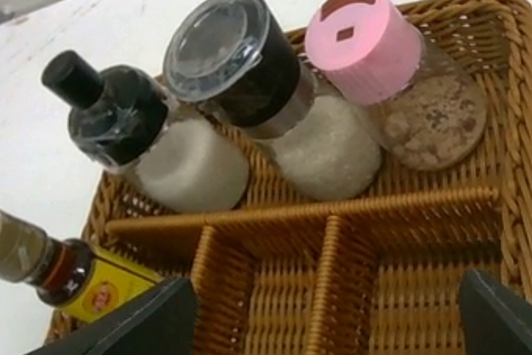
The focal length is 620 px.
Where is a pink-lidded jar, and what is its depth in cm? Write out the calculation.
Pixel: (426, 107)
Edge pixels: (367, 108), (431, 44)
Apparent size = sqrt((431 - 367)**2 + (108 - 44)**2) = 91 px
True size ~ 4.5 cm
Depth = focal length * true size / apparent size = 620 * 4.5 / 91 = 30.7 cm
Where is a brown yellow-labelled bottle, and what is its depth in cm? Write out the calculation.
Pixel: (79, 279)
Edge pixels: (41, 299), (68, 239)
Apparent size = sqrt((68 - 41)**2 + (299 - 239)**2) = 66 px
True size ~ 3.2 cm
Depth = focal length * true size / apparent size = 620 * 3.2 / 66 = 30.1 cm
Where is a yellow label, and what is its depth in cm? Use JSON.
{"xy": [116, 280], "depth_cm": 32.2}
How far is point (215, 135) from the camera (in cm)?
40.1
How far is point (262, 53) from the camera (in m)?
0.276
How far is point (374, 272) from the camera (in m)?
0.344
